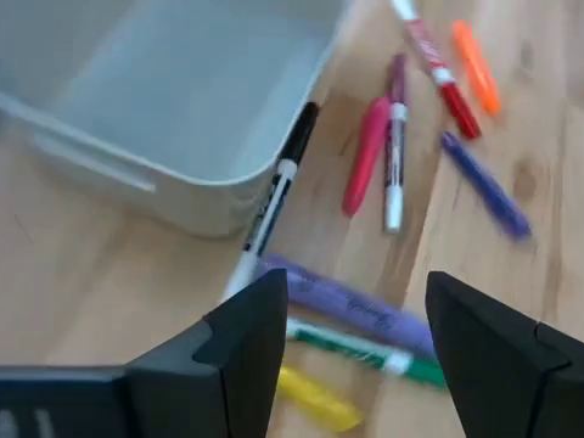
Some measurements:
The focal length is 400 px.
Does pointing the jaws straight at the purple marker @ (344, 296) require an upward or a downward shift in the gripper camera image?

That's a move down.

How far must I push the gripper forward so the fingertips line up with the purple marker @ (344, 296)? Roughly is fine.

Approx. 101 millimeters.

